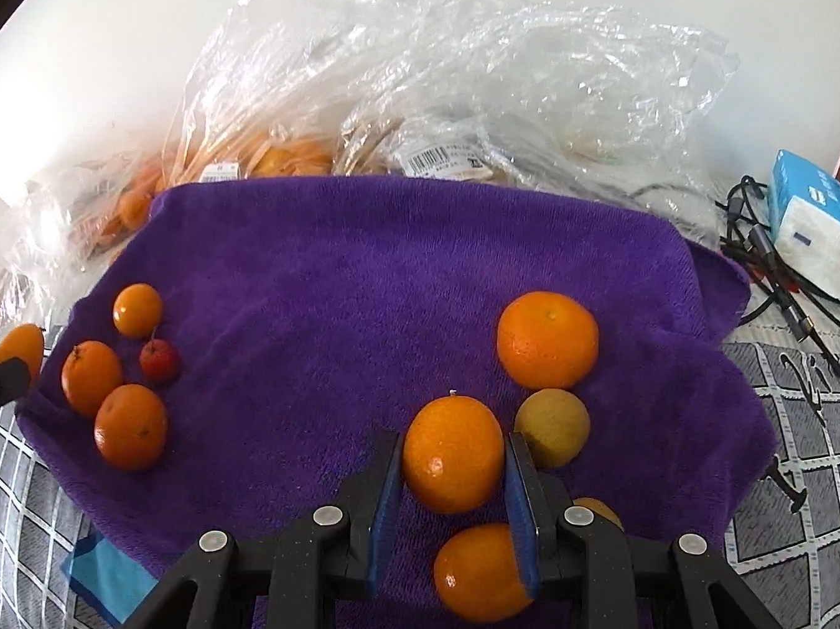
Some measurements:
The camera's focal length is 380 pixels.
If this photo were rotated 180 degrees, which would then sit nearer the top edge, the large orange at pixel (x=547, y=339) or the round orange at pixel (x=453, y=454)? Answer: the round orange
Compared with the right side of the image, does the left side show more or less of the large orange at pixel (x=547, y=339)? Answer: less
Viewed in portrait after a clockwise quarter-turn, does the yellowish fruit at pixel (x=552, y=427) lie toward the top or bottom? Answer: bottom
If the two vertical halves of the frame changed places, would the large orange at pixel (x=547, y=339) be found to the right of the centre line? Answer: no
